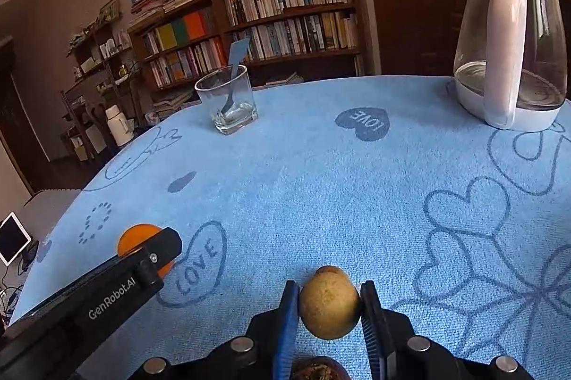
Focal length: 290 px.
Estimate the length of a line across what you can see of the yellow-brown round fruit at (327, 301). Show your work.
Real size ≈ 2.7 cm
Opposite edges: (311, 277), (348, 333)
Size in pixels = √((348 − 311)² + (333 − 277)²) = 67 px
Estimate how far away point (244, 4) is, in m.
1.294
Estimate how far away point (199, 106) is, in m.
0.458
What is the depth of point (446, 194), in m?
0.219
